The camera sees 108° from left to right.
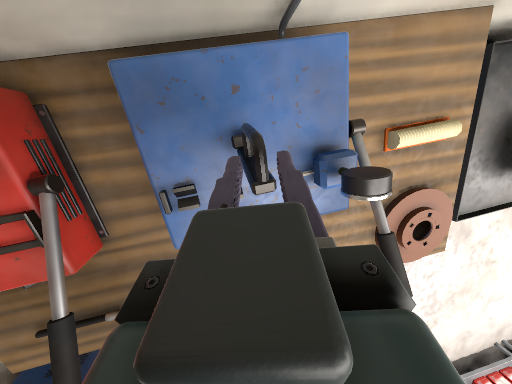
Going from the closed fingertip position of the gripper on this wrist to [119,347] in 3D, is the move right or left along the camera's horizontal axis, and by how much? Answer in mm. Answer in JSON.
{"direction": "left", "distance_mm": 36}

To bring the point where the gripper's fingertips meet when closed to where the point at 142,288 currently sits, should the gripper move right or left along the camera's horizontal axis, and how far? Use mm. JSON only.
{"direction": "left", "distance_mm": 39}

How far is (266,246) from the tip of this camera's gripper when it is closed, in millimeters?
133

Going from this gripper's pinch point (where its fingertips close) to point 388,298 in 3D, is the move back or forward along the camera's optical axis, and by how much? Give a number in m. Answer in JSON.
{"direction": "back", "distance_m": 0.118}

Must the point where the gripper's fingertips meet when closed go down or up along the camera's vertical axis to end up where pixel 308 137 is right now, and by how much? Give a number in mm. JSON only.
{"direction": "up", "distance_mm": 69}

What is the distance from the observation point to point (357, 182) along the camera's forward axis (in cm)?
24.1

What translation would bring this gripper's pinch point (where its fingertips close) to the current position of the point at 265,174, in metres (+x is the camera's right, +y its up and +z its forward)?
(0.006, -0.010, 0.009)

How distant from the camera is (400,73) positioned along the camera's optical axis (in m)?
0.42

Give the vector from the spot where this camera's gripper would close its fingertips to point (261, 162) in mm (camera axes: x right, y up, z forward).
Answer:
(2, 0, 3)

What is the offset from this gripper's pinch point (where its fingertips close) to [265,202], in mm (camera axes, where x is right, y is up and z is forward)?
(15, -46, 184)

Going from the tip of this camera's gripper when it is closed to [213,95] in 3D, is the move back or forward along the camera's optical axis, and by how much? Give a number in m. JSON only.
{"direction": "forward", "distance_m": 0.117}

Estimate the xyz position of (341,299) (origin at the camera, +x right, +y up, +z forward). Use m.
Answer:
(0.023, -0.028, 0.049)

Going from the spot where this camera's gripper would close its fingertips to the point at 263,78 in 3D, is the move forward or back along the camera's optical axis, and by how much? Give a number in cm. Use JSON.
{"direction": "forward", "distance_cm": 12.1}

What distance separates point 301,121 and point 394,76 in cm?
29.5

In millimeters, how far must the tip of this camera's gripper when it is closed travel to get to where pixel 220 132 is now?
162

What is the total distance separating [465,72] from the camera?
45.0 centimetres

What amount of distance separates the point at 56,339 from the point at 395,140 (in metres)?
0.71

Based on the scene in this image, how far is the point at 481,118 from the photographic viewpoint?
58.6 centimetres

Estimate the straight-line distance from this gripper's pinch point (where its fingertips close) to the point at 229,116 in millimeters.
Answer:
165

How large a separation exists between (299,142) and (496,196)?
911 millimetres
